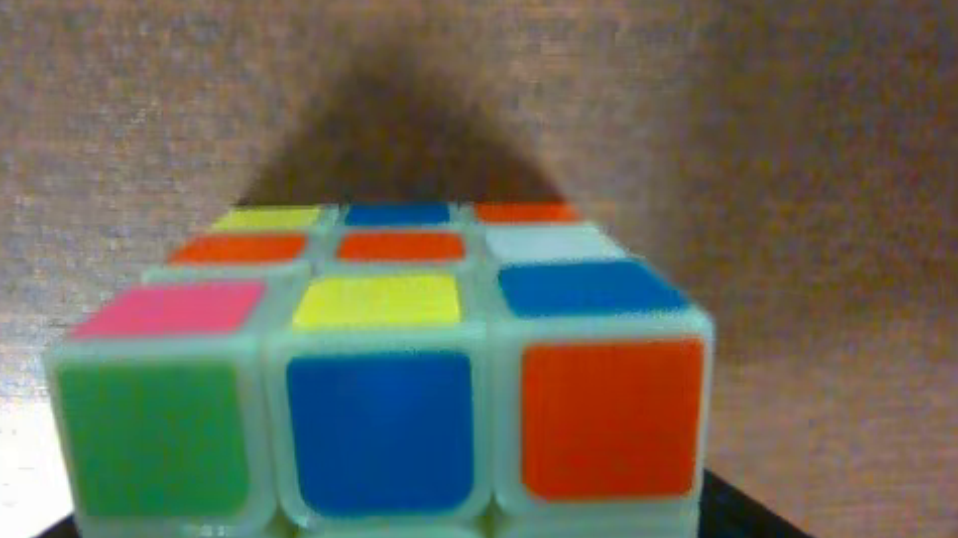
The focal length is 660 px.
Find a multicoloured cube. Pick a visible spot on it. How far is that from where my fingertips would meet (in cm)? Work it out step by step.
Where the fingertips would meet: pixel (417, 499), depth ≈ 9.5 cm
Multicoloured cube: pixel (384, 395), depth ≈ 5.4 cm
Forward = object depth - fingertip depth = 5.4 - 9.5 = -4.1 cm
Right of the fingertips ≈ -0.2 cm
Down from the fingertips ≈ -2.3 cm
Straight-line distance = √(forward² + right² + down²) = √((-4.1)² + (-0.2)² + (-2.3)²) = 4.7 cm
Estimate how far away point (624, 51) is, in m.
0.10
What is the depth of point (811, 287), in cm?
11.1
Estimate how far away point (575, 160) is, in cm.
10.6
